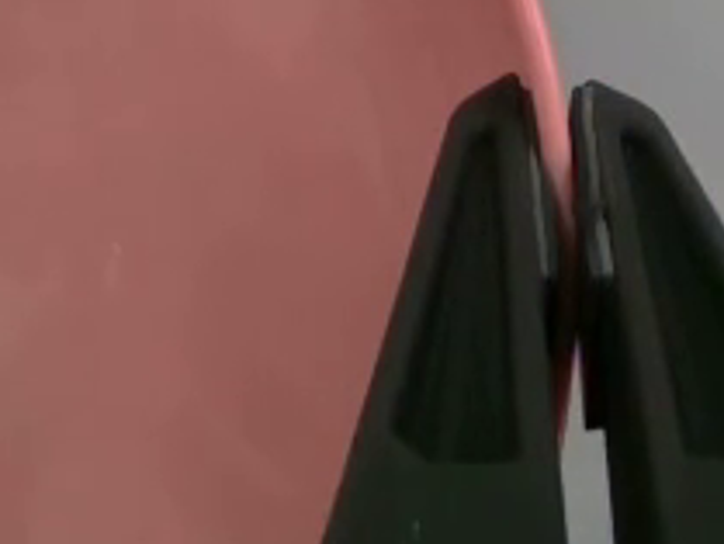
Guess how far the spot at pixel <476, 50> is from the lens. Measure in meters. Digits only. 0.132
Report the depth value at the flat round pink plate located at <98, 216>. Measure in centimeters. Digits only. 17.8
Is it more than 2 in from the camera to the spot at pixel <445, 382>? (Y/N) Y
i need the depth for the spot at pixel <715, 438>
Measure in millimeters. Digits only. 86
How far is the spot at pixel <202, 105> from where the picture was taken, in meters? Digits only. 0.165
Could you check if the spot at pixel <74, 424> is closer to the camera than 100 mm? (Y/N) N
